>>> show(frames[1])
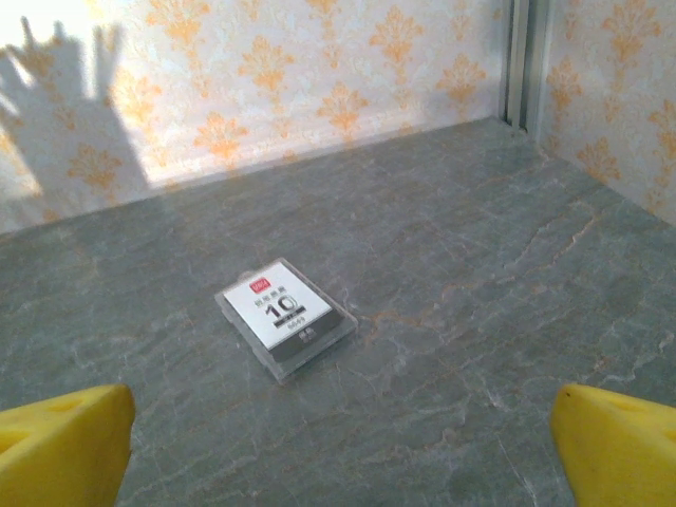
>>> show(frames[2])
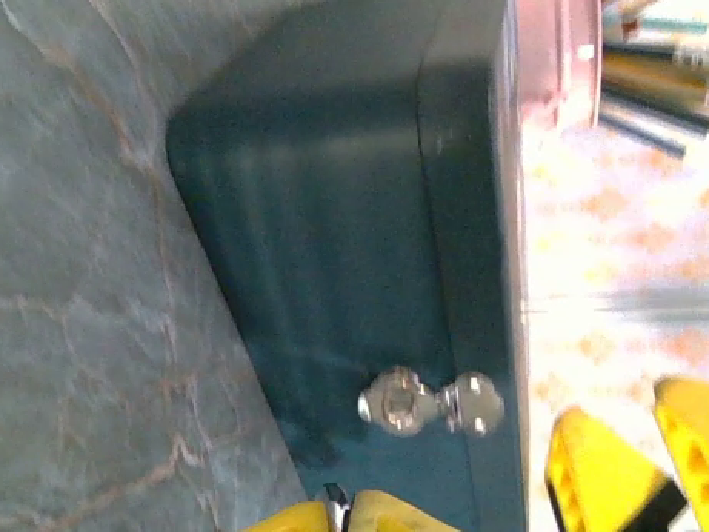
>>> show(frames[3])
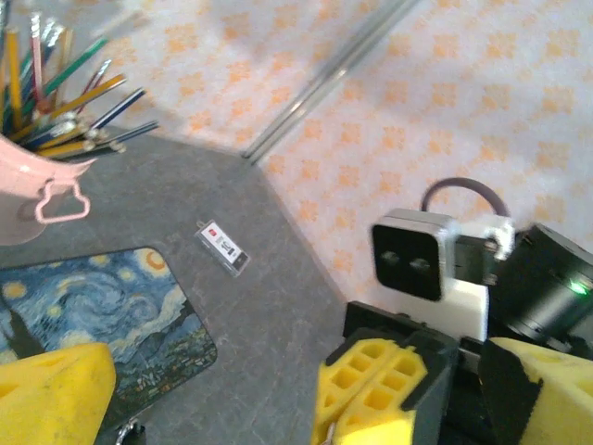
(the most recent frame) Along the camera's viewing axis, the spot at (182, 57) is 22.6 in out.
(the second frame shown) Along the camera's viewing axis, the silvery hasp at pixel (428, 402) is 6.3 in out.
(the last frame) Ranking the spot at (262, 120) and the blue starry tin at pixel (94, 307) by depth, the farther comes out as the spot at (262, 120).
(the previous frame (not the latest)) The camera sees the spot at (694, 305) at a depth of 33.7 in.
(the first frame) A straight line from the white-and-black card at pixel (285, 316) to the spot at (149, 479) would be 4.2 in long.
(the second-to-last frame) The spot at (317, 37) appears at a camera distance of 6.7 in.
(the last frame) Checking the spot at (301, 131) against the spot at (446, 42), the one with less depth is the spot at (446, 42).
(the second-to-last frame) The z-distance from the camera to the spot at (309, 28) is 7.2 in.
